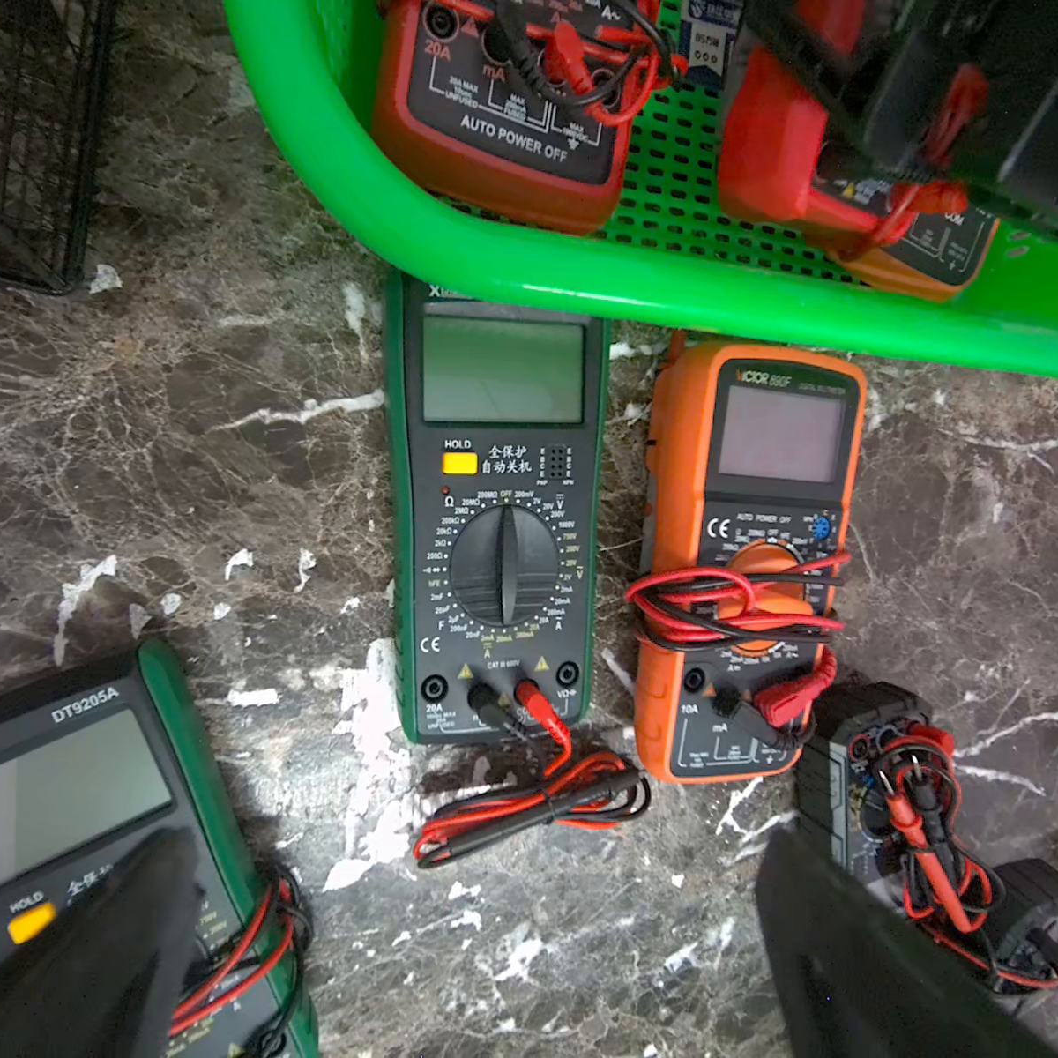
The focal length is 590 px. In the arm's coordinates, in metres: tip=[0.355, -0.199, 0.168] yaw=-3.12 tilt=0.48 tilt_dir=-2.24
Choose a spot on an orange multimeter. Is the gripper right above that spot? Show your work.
Orange multimeter: pixel (756, 416)
Going straight down, the gripper lands at: (356, 622)
Error right in the image ~ 0.150 m
Error up in the image ~ 0.077 m
Image right, in the arm's axes = (cos(yaw), sin(yaw)) = (cos(-3.12), sin(-3.12)) = (-1.000, -0.022)
Image up, in the arm's axes = (-sin(yaw), cos(yaw)) = (0.022, -1.000)
Move = error right * image right + error up * image up = 0.150 * (-1.000, -0.022) + 0.077 * (0.022, -1.000) = (-0.148, -0.080) m
New position = tip + move = (0.355, -0.199) + (-0.148, -0.080) = (0.207, -0.279) m
Length of the move = sqrt((-0.148)**2 + (-0.080)**2) = 0.168 m
Lined up (within 0.02 m)? 0.168 >= 0.02, so no
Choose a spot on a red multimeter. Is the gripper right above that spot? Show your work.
Red multimeter: pixel (480, 126)
Going straight down, the gripper lands at: (356, 622)
Error right in the image ~ 0.036 m
Error up in the image ~ 0.159 m
Image right, in the arm's axes = (cos(yaw), sin(yaw)) = (cos(-3.12), sin(-3.12)) = (-1.000, -0.022)
Image up, in the arm's axes = (-sin(yaw), cos(yaw)) = (0.022, -1.000)
Move = error right * image right + error up * image up = 0.036 * (-1.000, -0.022) + 0.159 * (0.022, -1.000) = (-0.033, -0.160) m
New position = tip + move = (0.355, -0.199) + (-0.033, -0.160) = (0.322, -0.359) m
Length of the move = sqrt((-0.033)**2 + (-0.160)**2) = 0.163 m
Lined up (within 0.02 m)? 0.163 >= 0.02, so no
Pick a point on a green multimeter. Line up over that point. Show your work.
Green multimeter: pixel (40, 784)
Going straight down, the gripper lands at: (356, 622)
Error right in the image ~ -0.105 m
Error up in the image ~ -0.037 m
Image right, in the arm's axes = (cos(yaw), sin(yaw)) = (cos(-3.12), sin(-3.12)) = (-1.000, -0.022)
Image up, in the arm's axes = (-sin(yaw), cos(yaw)) = (0.022, -1.000)
Move = error right * image right + error up * image up = -0.105 * (-1.000, -0.022) + (-0.037) * (0.022, -1.000) = (0.104, 0.039) m
New position = tip + move = (0.355, -0.199) + (0.104, 0.039) = (0.459, -0.160) m
Length of the move = sqrt(0.104**2 + 0.039**2) = 0.111 m
Lined up already (within 0.02 m)? 0.111 >= 0.02, so no
